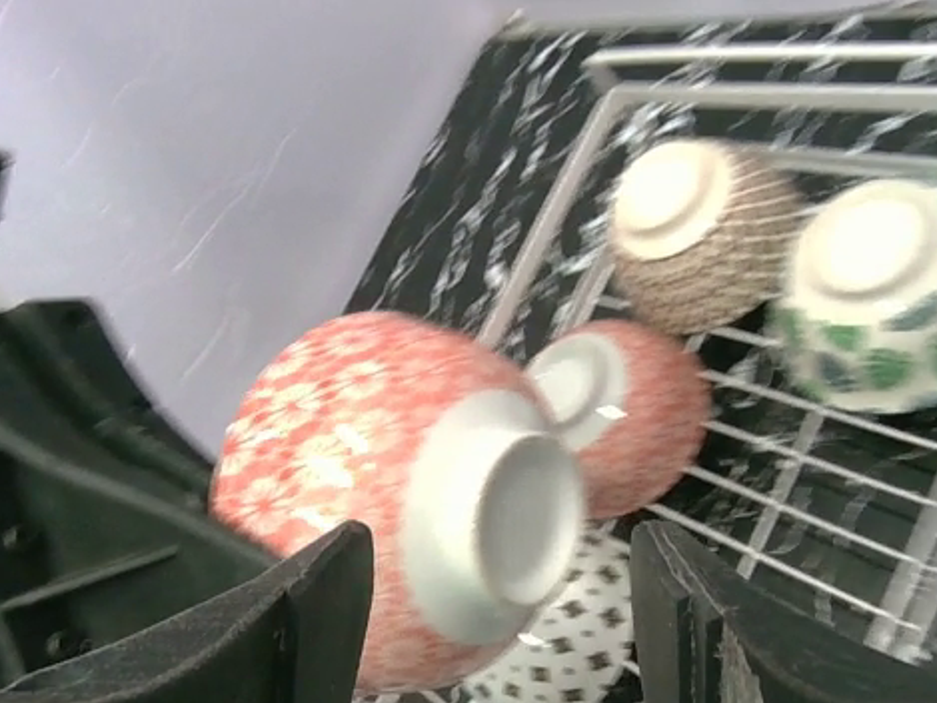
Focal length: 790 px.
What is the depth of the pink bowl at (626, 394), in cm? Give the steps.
Actual size: about 9.9 cm
Edges: (594, 322), (668, 488)
Apparent size = sqrt((668 - 594)^2 + (488 - 322)^2) = 182 px
Depth = focal length * actual size / apparent size = 790 * 9.9 / 182 = 43.0 cm
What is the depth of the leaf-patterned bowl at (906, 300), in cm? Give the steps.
Actual size: about 10.3 cm
Edges: (904, 180), (904, 412)
Apparent size = 412 - 180 = 232 px
Depth = focal length * actual size / apparent size = 790 * 10.3 / 232 = 35.1 cm
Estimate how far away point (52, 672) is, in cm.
7.5
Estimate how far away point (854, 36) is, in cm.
50.8
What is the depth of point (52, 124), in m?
0.574
